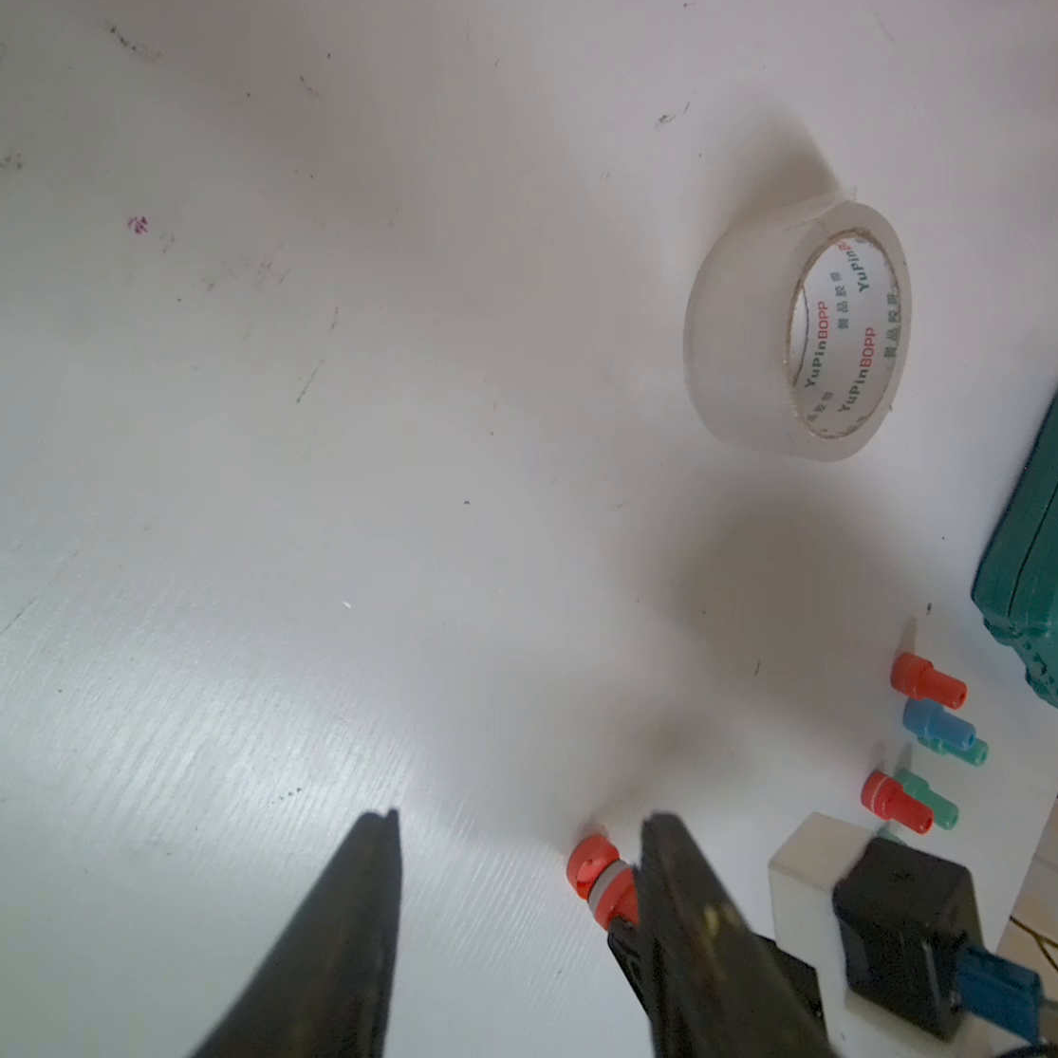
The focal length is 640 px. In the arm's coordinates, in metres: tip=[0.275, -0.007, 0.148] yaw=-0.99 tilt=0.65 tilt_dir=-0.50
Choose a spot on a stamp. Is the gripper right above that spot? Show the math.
Stamp: pixel (602, 874)
Where the gripper would land: (288, 588)
Gap right in the image: about 0.126 m
Gap up in the image: about -0.150 m
Image right, in the arm's axes = (cos(yaw), sin(yaw)) = (cos(-0.99), sin(-0.99)) = (0.549, -0.836)
Image up, in the arm's axes = (-sin(yaw), cos(yaw)) = (0.836, 0.549)
Move = gap right * image right + gap up * image up = 0.126 * (0.549, -0.836) + (-0.150) * (0.836, 0.549) = (-0.056, -0.188) m
Target = tip + move = (0.275, -0.007) + (-0.056, -0.188) = (0.219, -0.195) m
Length of the move = sqrt((-0.056)^2 + (-0.188)^2) = 0.196 m
Lined up (within 0.02 m)? 0.196 >= 0.02, so no
